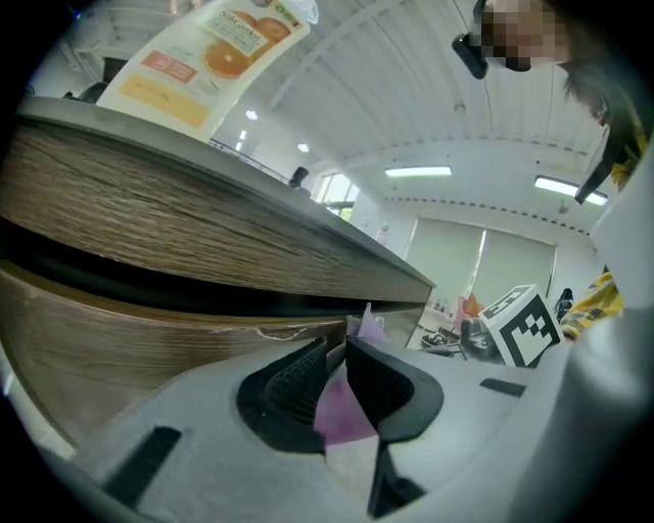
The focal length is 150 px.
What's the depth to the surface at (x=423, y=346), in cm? 178.0 centimeters
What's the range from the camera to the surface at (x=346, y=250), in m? 0.139 meters
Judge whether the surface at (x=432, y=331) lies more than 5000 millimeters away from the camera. No
